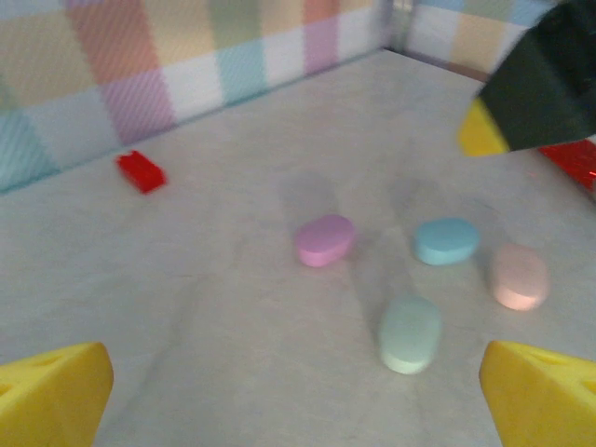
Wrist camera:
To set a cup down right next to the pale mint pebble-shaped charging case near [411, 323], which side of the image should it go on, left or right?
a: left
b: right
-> b
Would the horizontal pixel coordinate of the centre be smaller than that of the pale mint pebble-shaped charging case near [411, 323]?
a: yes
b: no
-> a
